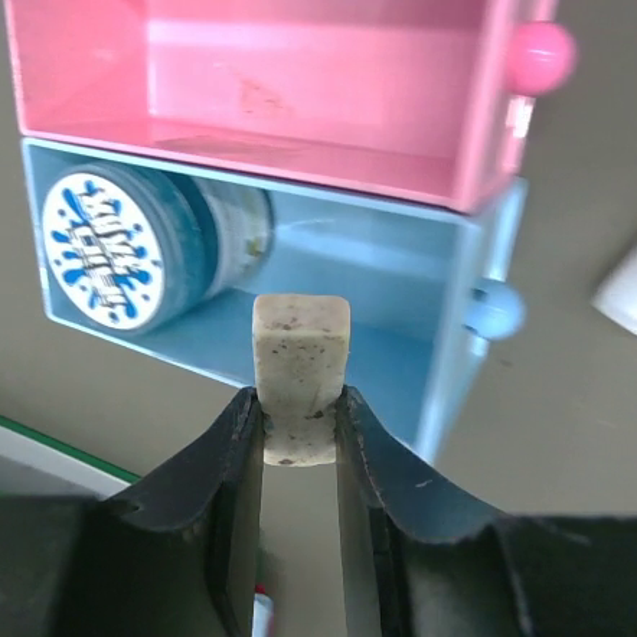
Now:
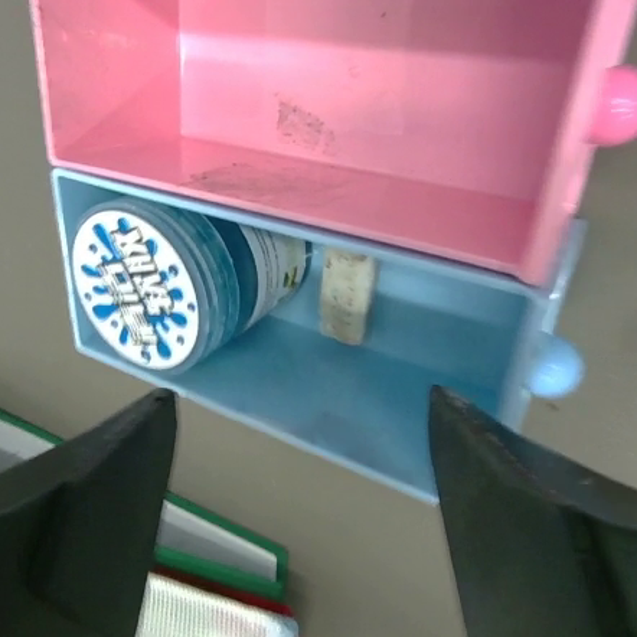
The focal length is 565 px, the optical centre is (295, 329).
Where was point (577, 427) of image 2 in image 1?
[528, 381]
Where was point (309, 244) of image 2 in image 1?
[271, 216]
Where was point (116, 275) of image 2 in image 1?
[84, 239]
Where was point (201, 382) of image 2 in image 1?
[167, 343]
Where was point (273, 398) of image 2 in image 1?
[236, 354]
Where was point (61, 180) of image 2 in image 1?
[31, 148]
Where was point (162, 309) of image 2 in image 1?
[128, 267]
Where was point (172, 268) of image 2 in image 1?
[136, 226]
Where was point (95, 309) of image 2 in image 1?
[65, 274]
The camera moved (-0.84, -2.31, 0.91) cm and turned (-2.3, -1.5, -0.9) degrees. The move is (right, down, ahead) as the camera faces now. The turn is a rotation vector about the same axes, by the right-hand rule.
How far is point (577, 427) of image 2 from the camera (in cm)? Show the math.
Same point in image 1: (528, 381)
Lens distortion: small
Corrected for the turn = (528, 381) rotated by (2.3, 1.5, 0.9) degrees = (544, 362)
Parallax in y = 362 − 427 = -65 px
Pixels from centre = 362 − 329 = 33 px
Depth = (focal length × move down − pixels from centre × move ahead) ÷ parallax = (565 × (-2.31) − 33 × 0.91) ÷ (-65) = (-1305.15 − 30.03) ÷ (-65) = -1335.18 ÷ (-65) = 20.5 cm
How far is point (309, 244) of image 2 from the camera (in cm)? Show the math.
Same point in image 1: (271, 216)
Lens distortion: small
Corrected for the turn = (271, 216) rotated by (2.3, 1.5, 0.9) degrees = (288, 192)
Parallax in y = 192 − 244 = -52 px
Pixels from centre = 192 − 329 = -137 px
Depth = (focal length × move down − pixels from centre × move ahead) ÷ parallax = (565 × (-2.31) − (-137) × 0.91) ÷ (-52) = (-1305.15 − (-124.67)) ÷ (-52) = -1180.48 ÷ (-52) = 22.7 cm
